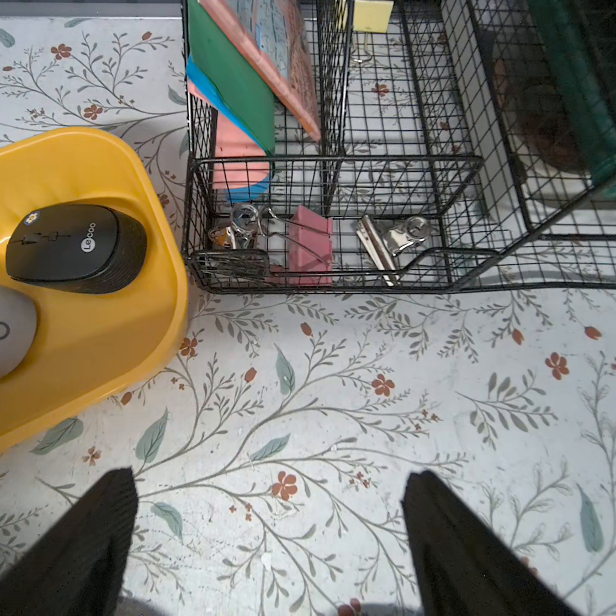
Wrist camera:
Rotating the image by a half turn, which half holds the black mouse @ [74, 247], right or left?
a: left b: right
b
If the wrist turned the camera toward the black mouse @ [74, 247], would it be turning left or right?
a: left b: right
a
